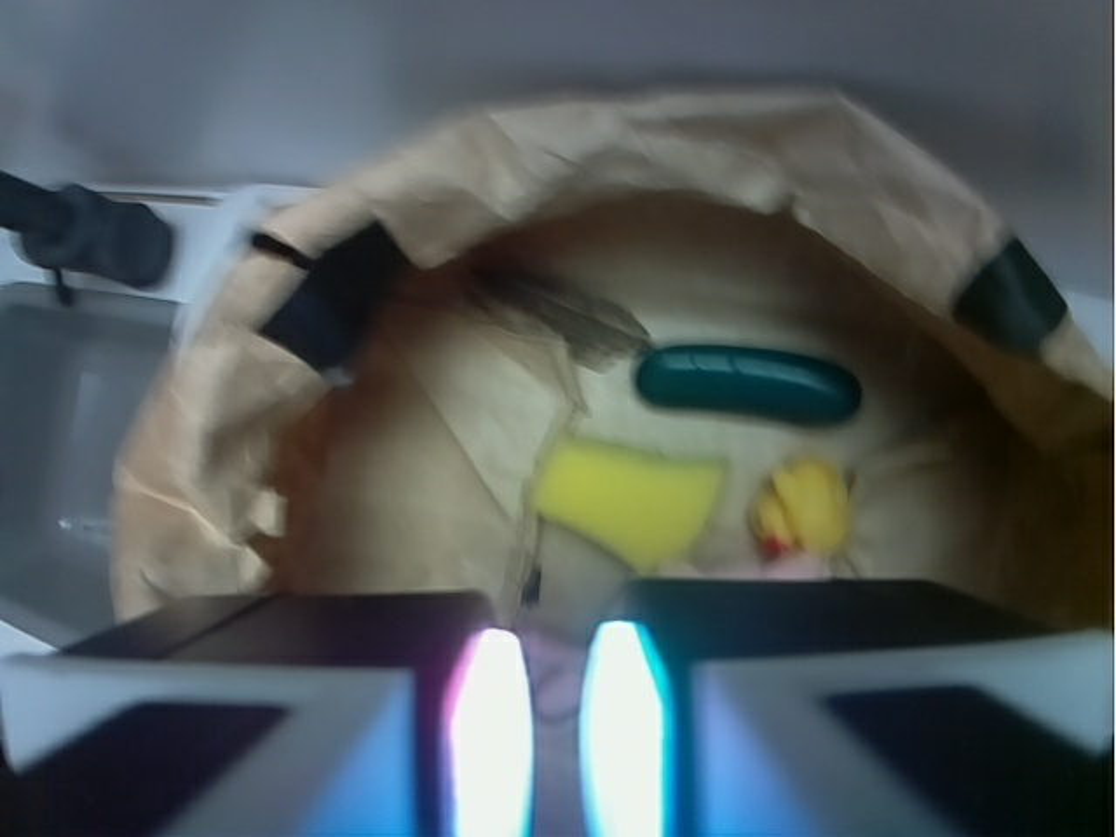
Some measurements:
grip width for the yellow sponge at (628, 499): 0.040 metres.
the yellow sponge at (628, 499) real-world length: 0.063 metres.
farther one between the small yellow duck at (802, 510) and the yellow sponge at (628, 499): The yellow sponge.
the bunny at (555, 670) distance to camera: 0.214 metres.
